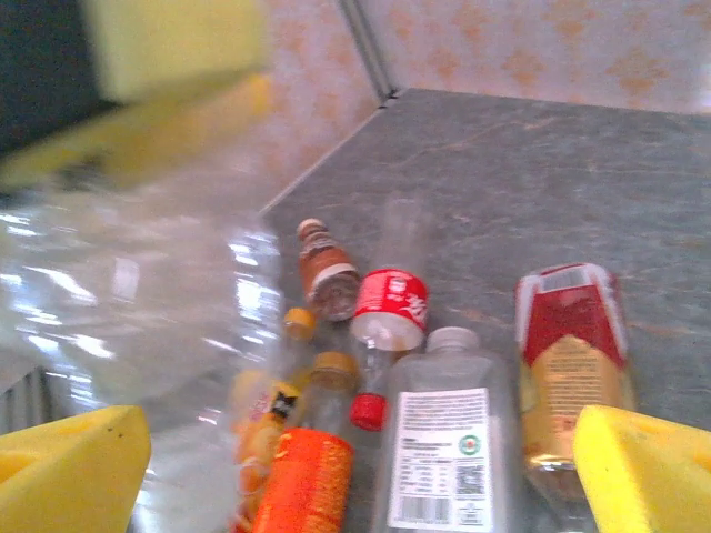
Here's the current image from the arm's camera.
<question>To slide the brown bottle near (x=329, y=274) away from the white label near (x=440, y=489), which way do I push it, left or right, from the camera's view?</question>
<answer>left</answer>
<question>Would the brown bottle near (x=329, y=274) lead if the white label near (x=440, y=489) and the brown bottle near (x=329, y=274) got reeled in toward the camera together?</question>
<answer>no</answer>
<question>Taking the gripper as zero, is the white label near (x=440, y=489)'s sideways error toward the camera's left or right?</question>
<answer>right</answer>
<question>In a depth image where larger numbers mean farther from the camera, which would have the larger value, the white label near (x=440, y=489) or the brown bottle near (x=329, y=274)?</question>
<answer>the brown bottle</answer>
